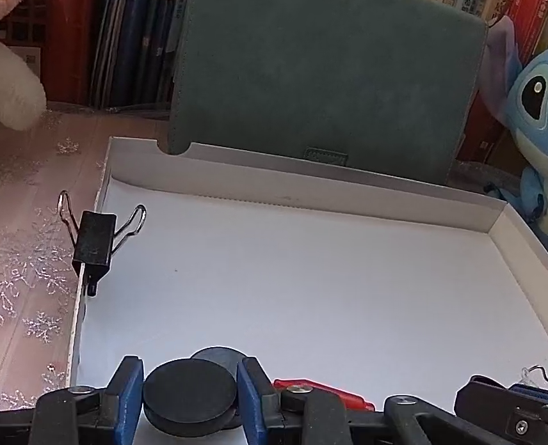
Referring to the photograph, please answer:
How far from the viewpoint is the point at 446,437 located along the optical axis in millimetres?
87

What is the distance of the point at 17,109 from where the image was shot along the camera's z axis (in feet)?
0.82

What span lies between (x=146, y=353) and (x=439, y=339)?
0.16 meters

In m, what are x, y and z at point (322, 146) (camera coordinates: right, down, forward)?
(0.035, -0.053, 0.328)

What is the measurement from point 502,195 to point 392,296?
182 millimetres

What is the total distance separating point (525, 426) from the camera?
142mm

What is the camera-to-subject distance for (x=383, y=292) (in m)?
0.27

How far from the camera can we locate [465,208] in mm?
350

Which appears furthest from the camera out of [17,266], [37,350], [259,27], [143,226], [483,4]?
[483,4]

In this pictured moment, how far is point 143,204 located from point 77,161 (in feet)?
0.18

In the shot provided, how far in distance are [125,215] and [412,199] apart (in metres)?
0.20

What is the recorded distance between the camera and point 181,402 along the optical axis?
145 mm

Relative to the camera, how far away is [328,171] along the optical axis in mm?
306

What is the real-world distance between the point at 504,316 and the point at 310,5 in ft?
0.78

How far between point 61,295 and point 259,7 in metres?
0.21

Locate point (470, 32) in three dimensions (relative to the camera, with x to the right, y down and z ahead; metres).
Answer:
(0.150, -0.140, 0.315)

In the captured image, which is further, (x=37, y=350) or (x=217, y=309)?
(x=217, y=309)

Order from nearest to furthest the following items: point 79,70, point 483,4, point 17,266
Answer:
point 17,266 → point 79,70 → point 483,4

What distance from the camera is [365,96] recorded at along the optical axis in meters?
0.32

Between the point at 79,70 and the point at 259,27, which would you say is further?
the point at 79,70

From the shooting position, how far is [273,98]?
308 millimetres

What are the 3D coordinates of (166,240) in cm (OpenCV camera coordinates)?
(-5.8, 0.9, 25.4)

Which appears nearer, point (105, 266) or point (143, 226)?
point (105, 266)
